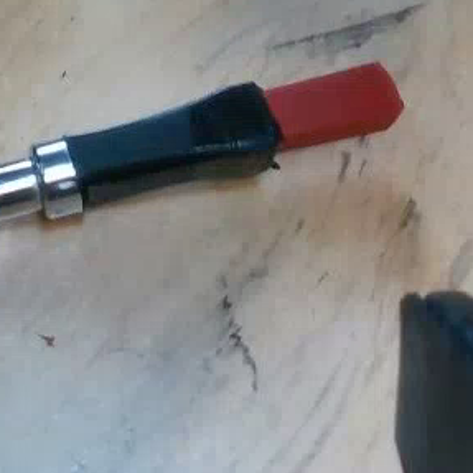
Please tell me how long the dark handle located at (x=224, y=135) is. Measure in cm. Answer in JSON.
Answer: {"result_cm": 7.0}
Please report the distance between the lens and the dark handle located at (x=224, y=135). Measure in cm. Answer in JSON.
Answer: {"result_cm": 33.3}
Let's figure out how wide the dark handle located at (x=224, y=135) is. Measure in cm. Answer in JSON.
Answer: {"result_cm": 2.4}
